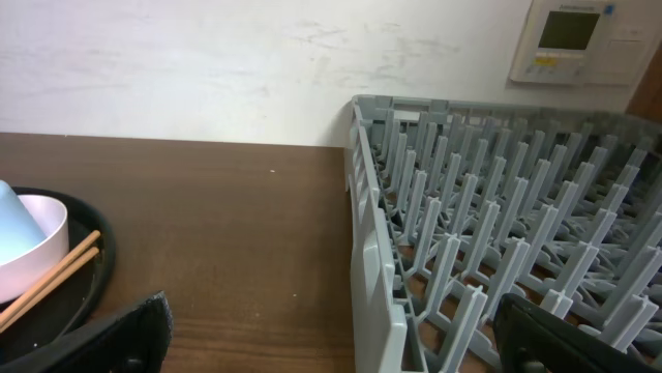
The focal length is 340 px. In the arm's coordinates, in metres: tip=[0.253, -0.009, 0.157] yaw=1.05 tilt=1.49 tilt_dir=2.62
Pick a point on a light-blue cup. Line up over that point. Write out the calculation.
Light-blue cup: at (22, 234)
Going straight down, the gripper lands: below the picture
Error right in the picture ~ -0.264 m
Error up in the picture ~ 0.165 m
Picture right, in the arm's axes = (cos(yaw), sin(yaw)) = (cos(1.05), sin(1.05)) = (0.498, 0.867)
Picture up, in the arm's axes = (-sin(yaw), cos(yaw)) = (-0.867, 0.498)
Move = error right * picture right + error up * picture up = -0.264 * (0.498, 0.867) + 0.165 * (-0.867, 0.498) = (-0.275, -0.147) m
New position = tip + move = (0.253, -0.009) + (-0.275, -0.147) = (-0.022, -0.156) m
Length of the move = sqrt((-0.275)**2 + (-0.147)**2) = 0.312 m
Lined up before the move (within 0.02 m)? 0.312 >= 0.02, so no
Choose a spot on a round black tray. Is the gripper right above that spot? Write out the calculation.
Round black tray: at (63, 310)
Going straight down, the gripper lands: below the picture
Error right in the picture ~ -0.218 m
Error up in the picture ~ 0.126 m
Picture right, in the arm's axes = (cos(yaw), sin(yaw)) = (cos(1.05), sin(1.05)) = (0.498, 0.867)
Picture up, in the arm's axes = (-sin(yaw), cos(yaw)) = (-0.867, 0.498)
Move = error right * picture right + error up * picture up = -0.218 * (0.498, 0.867) + 0.126 * (-0.867, 0.498) = (-0.218, -0.126) m
New position = tip + move = (0.253, -0.009) + (-0.218, -0.126) = (0.035, -0.135) m
Length of the move = sqrt((-0.218)**2 + (-0.126)**2) = 0.252 m
Lined up (within 0.02 m)? 0.252 >= 0.02, so no
